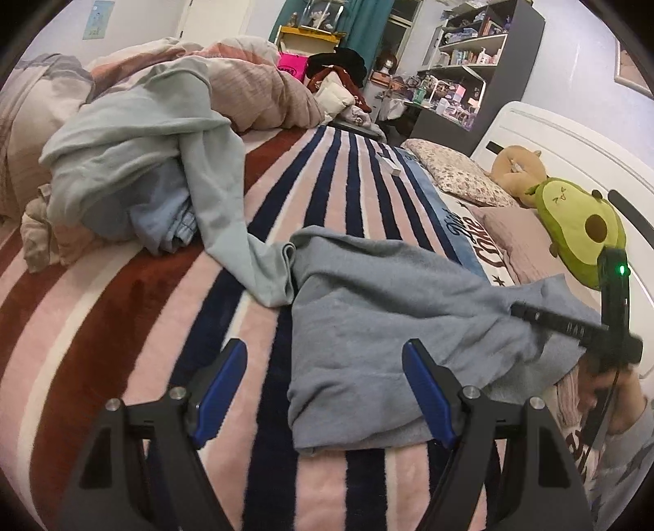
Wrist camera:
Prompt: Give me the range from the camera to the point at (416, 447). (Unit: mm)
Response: about 161 millimeters

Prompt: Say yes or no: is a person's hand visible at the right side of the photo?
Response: Yes, a hand is visible.

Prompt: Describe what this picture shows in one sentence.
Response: A gripper camera looks over a bed with striped bedding, rumpled clothes and blankets, pillows and plush toys, with a cluttered shelf in the background.

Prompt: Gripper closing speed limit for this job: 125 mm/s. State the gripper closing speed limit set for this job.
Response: The gripper closing speed limit is 125 mm/s.

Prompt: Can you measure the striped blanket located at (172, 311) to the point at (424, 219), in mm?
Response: about 513 millimeters

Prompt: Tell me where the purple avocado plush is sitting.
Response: The avocado plush is green, by the pillows.

